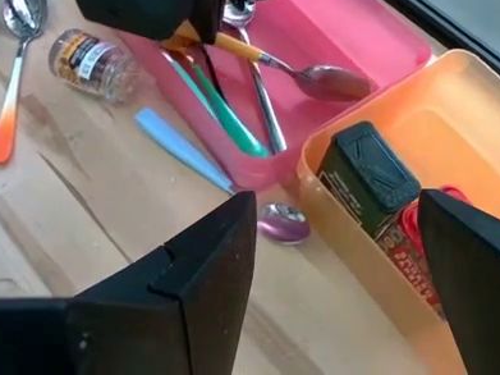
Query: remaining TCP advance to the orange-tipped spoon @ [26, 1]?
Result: In the gripper's forward direction, the gap from the tips to the orange-tipped spoon @ [26, 1] measures 26.2 cm.
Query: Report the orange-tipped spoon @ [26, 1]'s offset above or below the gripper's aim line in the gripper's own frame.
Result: The TCP, moving up or down in the gripper's own frame to center on the orange-tipped spoon @ [26, 1], needs to go 4.4 cm up.
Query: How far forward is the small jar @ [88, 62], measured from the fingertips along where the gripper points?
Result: The remaining forward travel before the fingers are even with the small jar @ [88, 62] is 20.4 cm.
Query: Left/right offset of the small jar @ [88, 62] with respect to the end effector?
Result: I need to move sideways to line up with the small jar @ [88, 62], and the move is 16.9 cm to the left.
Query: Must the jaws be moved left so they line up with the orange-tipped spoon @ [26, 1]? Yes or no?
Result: Yes.
